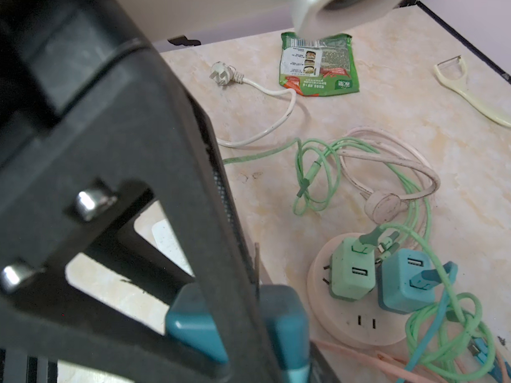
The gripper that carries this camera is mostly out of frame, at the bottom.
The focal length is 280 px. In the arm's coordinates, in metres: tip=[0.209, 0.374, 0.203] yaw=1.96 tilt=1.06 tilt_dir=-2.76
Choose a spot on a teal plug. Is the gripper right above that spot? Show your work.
Teal plug: at (407, 276)
Going straight down, the gripper lands at: (232, 359)
Error right in the picture ≈ 0.143 m
Error up in the picture ≈ 0.067 m
Picture right, in the arm's axes = (cos(yaw), sin(yaw)) = (cos(1.96), sin(1.96)) = (-0.379, 0.925)
Picture up, in the arm's axes = (-sin(yaw), cos(yaw)) = (-0.925, -0.379)
Move = error right * picture right + error up * picture up = 0.143 * (-0.379, 0.925) + 0.067 * (-0.925, -0.379) = (-0.116, 0.107) m
Target = tip + move = (0.209, 0.374) + (-0.116, 0.107) = (0.093, 0.481) m
Distance to move = sqrt((-0.116)^2 + 0.107^2) = 0.158 m
Lined up (within 0.02 m)? 0.158 >= 0.02, so no
